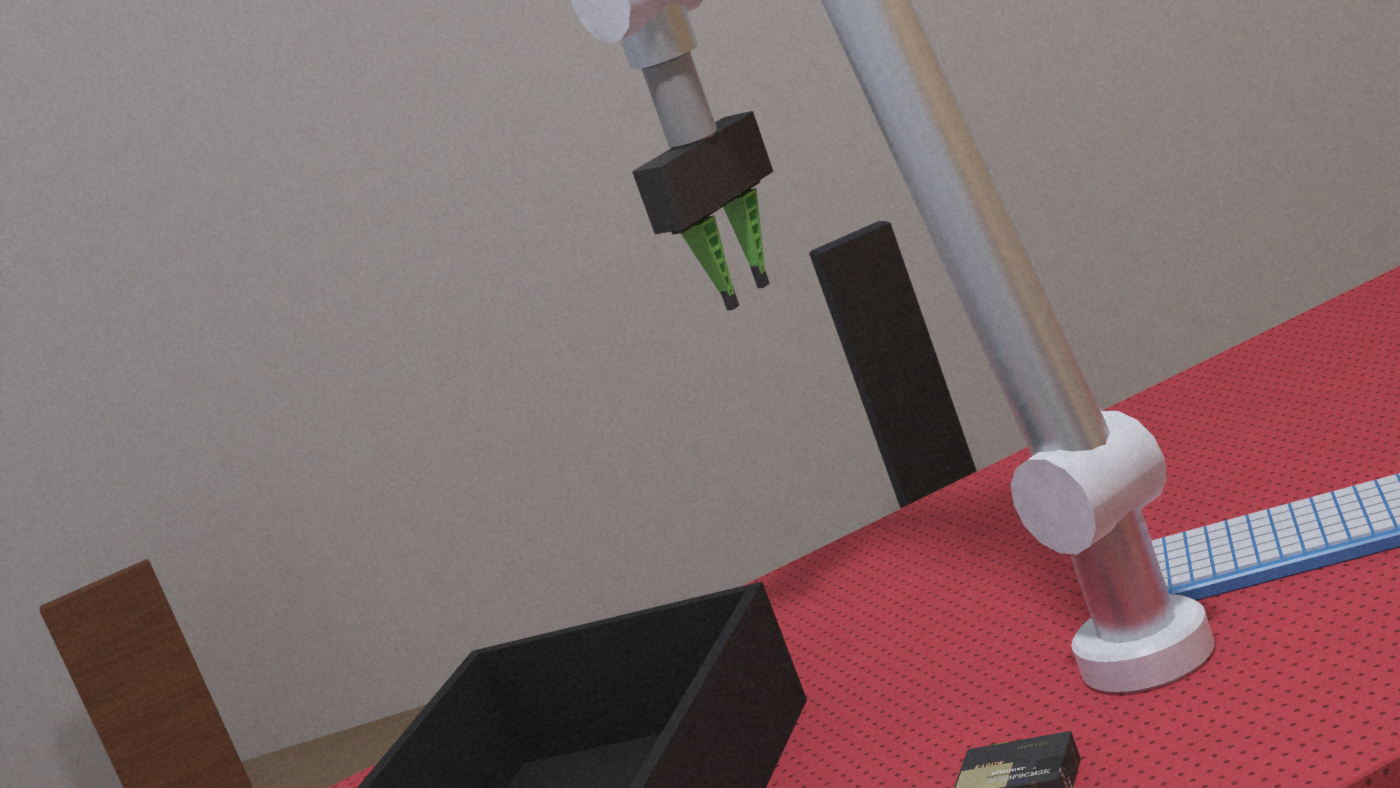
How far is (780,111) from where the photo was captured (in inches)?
149.19

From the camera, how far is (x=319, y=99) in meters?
3.870

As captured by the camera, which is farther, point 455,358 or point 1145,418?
point 455,358

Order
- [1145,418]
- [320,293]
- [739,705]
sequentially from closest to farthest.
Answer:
[739,705]
[1145,418]
[320,293]

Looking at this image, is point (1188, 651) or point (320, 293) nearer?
point (1188, 651)

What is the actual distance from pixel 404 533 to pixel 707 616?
2.440 m

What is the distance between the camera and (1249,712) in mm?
1450

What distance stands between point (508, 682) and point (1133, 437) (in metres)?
0.641

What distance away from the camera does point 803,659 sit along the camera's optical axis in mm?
1858

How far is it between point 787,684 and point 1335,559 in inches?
18.79

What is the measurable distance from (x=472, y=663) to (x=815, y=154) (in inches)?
85.03

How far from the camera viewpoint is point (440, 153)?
12.719 ft

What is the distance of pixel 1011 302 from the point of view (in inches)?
59.27

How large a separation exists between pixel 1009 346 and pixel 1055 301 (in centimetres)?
237.6

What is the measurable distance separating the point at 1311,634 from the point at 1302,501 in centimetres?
23.7

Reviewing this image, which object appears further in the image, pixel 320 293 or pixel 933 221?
pixel 320 293

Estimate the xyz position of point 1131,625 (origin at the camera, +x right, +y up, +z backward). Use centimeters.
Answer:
(34.1, -18.3, -154.8)

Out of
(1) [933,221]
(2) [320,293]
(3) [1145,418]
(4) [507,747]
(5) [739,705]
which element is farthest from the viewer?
(2) [320,293]

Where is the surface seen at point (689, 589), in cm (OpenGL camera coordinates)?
(-2.2, -40.7, -407.9)

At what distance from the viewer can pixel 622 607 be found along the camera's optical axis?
4.105m

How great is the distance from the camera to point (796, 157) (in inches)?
150.04

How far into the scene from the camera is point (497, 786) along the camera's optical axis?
1.799 meters

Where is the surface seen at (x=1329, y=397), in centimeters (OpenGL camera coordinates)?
(64.8, -0.4, -201.8)
